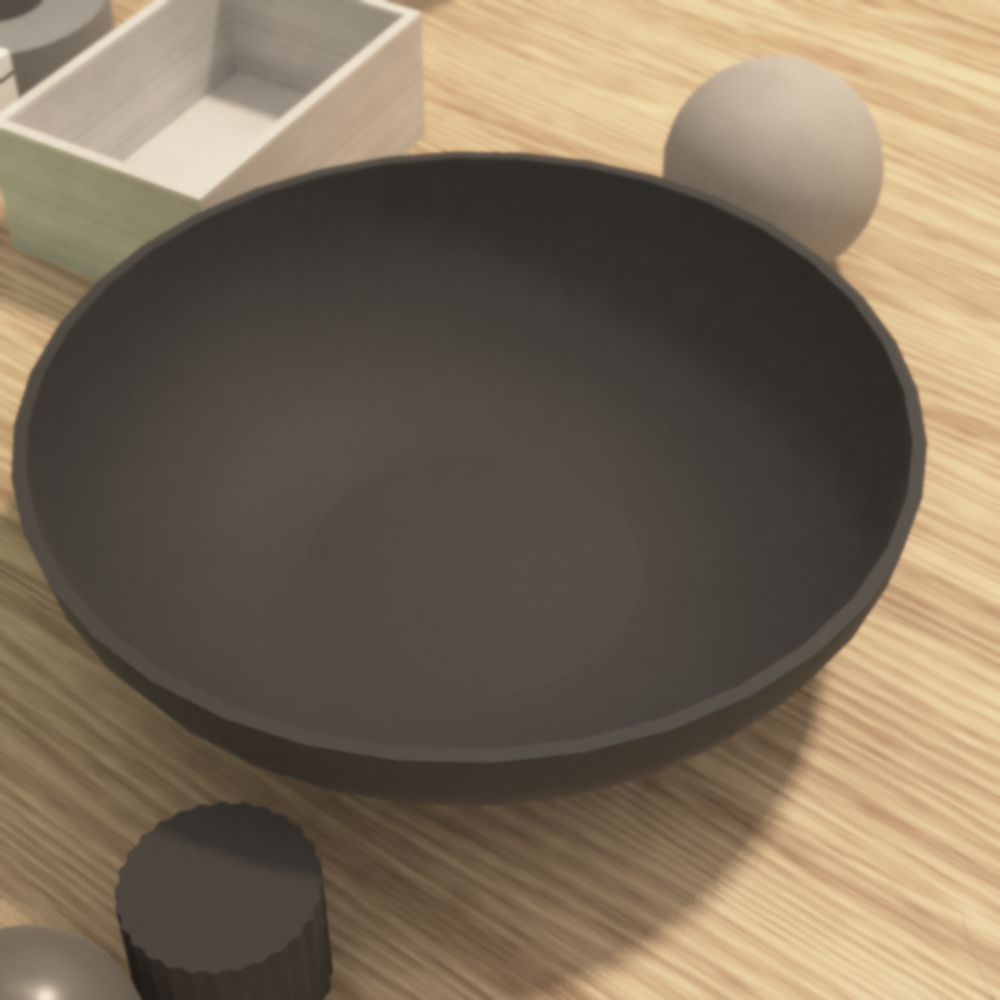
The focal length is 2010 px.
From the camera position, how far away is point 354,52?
22.46 inches

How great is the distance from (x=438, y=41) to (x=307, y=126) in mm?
110

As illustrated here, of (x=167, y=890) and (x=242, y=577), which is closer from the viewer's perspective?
(x=167, y=890)

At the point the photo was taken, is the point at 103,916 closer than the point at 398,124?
Yes

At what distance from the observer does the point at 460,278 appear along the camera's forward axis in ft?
1.614

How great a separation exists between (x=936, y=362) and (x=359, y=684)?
0.584 feet

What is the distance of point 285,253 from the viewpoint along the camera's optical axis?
480mm

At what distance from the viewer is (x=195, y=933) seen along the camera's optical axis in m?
0.350

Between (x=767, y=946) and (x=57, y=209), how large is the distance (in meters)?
0.270

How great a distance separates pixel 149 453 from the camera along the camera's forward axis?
45.2cm

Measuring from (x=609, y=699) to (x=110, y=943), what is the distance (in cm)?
11.2

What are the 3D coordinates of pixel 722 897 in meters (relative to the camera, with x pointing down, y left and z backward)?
(0.077, -0.043, -0.390)

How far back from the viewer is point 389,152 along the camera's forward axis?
0.565m

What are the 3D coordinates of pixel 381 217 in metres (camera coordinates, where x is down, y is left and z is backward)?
(-0.068, 0.029, -0.486)

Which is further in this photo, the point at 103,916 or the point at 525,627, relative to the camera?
the point at 525,627

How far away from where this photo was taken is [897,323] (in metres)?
0.517

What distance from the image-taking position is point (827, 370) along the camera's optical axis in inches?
17.74
